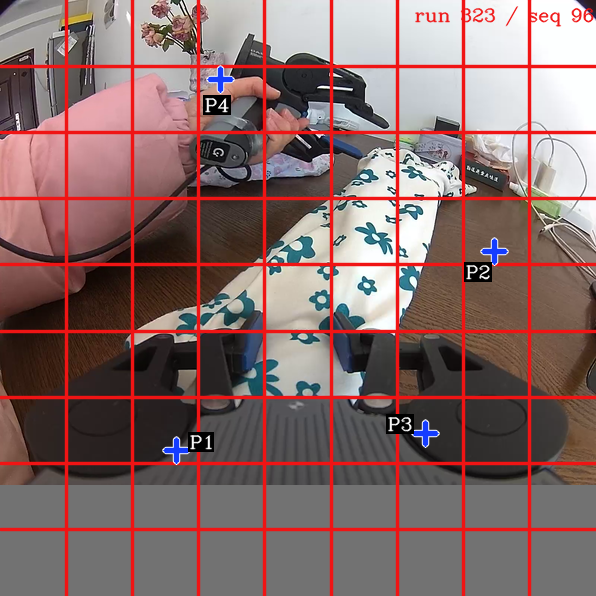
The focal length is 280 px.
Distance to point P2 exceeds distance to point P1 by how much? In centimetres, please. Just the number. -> 30.4
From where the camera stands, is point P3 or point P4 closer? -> point P3
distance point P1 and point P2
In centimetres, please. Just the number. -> 43.8
